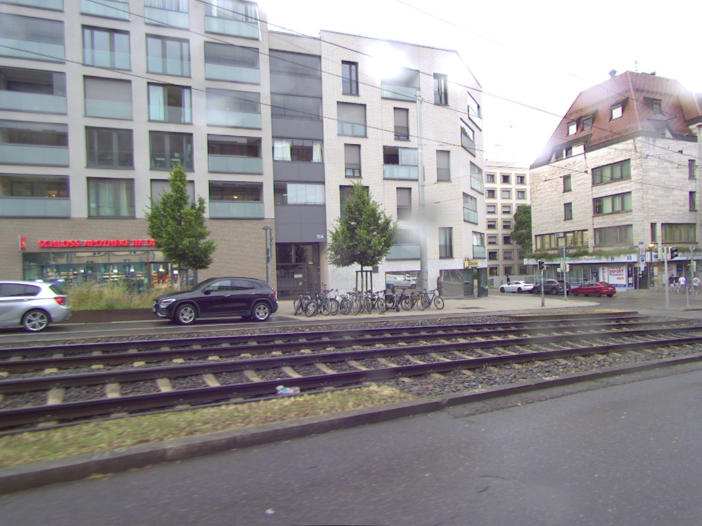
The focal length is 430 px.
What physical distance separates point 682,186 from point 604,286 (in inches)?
566

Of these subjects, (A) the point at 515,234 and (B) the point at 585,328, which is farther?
(A) the point at 515,234

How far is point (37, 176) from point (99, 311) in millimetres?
15600

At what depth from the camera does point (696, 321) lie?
15.4 m

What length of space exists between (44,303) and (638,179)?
160 feet

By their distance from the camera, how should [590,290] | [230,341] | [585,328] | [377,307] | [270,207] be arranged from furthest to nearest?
[590,290]
[270,207]
[377,307]
[585,328]
[230,341]

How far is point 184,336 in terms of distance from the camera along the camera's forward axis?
958cm

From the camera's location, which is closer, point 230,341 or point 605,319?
point 230,341

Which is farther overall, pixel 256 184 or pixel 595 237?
pixel 595 237

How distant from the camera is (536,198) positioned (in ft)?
180

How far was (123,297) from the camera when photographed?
53.6 ft

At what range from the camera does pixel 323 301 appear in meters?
19.4

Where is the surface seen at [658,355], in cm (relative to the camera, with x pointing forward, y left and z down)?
(770, -538, 157)

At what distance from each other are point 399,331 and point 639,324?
29.2ft

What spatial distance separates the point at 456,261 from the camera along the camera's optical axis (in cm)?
3395

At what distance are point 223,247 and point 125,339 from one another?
19.0 meters

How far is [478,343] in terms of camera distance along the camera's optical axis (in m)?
9.88

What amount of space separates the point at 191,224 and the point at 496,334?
14312mm

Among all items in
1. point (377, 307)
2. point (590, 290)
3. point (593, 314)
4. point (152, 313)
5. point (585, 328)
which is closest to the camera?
point (585, 328)

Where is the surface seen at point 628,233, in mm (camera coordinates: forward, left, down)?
(43769, -27646, -2797)

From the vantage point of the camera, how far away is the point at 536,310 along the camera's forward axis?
1764cm

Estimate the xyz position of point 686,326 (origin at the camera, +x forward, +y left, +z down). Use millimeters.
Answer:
(14809, -11278, 2070)

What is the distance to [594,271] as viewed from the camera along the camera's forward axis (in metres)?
47.4
